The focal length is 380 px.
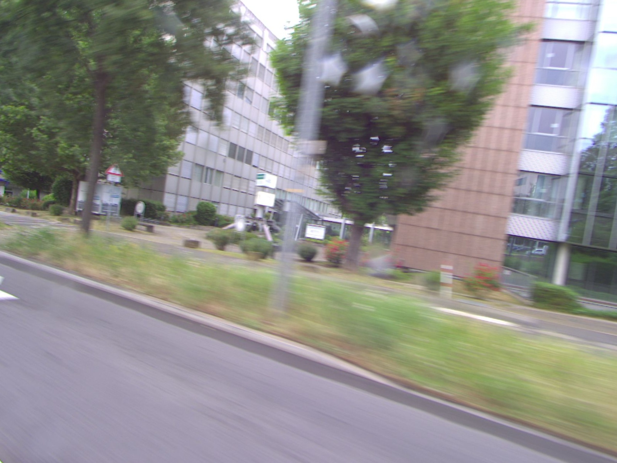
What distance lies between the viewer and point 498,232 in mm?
21369

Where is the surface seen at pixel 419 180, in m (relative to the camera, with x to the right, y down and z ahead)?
(4.06, -1.78, 13.82)

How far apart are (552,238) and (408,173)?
12.8m

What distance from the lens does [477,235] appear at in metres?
21.6

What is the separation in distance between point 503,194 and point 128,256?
19836 millimetres

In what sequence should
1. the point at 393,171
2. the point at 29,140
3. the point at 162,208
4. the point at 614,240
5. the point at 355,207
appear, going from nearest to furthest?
the point at 393,171 → the point at 355,207 → the point at 614,240 → the point at 29,140 → the point at 162,208

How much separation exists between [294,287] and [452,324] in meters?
2.65

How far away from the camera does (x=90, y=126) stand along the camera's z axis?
11.0 metres

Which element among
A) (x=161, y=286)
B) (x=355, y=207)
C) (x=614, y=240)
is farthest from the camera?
(x=614, y=240)

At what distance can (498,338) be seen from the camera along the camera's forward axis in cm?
571

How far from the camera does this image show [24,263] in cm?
905

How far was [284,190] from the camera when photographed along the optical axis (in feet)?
182

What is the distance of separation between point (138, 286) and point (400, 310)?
16.0ft

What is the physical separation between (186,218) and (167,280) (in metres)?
27.6

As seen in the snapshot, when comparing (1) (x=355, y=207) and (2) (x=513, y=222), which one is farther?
(2) (x=513, y=222)

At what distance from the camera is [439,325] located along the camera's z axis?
574 cm

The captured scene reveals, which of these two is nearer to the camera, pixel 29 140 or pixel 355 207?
pixel 355 207

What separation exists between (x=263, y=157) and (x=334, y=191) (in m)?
35.0

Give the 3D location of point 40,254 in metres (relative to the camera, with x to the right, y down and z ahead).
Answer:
(-6.70, 0.56, 9.65)

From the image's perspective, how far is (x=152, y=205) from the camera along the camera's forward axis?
3387 cm

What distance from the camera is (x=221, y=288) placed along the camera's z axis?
641cm

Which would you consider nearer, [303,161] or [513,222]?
[303,161]

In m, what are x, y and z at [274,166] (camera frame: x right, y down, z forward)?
(-4.53, -8.39, 51.87)
